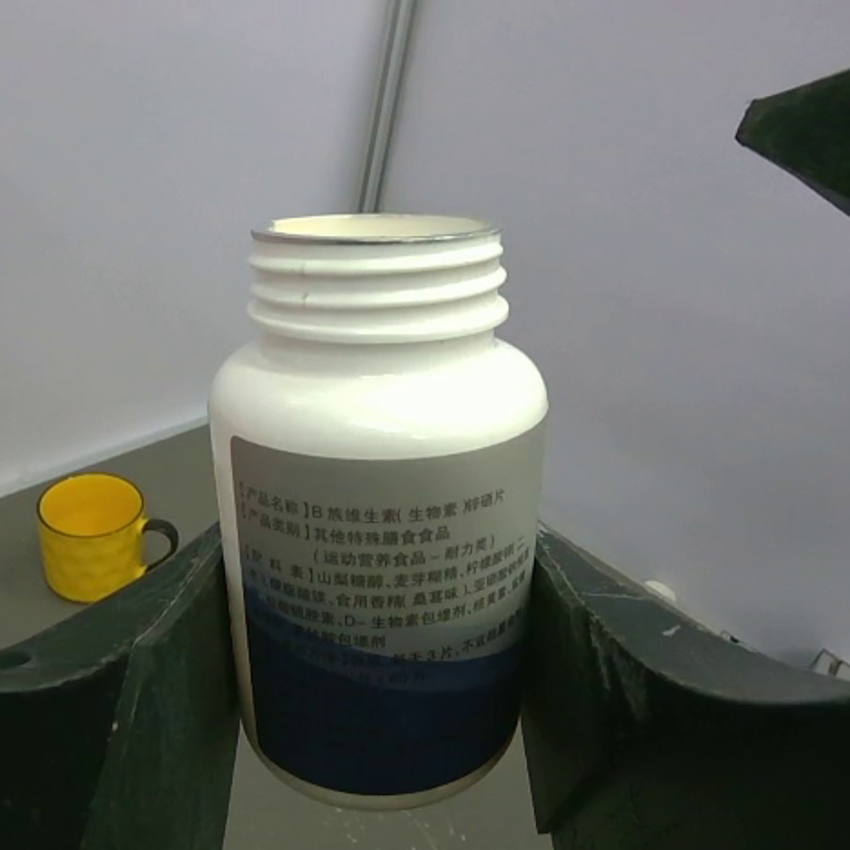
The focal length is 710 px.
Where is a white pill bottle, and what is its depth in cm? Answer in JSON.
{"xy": [376, 425], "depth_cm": 8.7}
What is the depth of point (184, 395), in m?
0.906
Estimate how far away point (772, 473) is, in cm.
73.9
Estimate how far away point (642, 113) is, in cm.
71.3
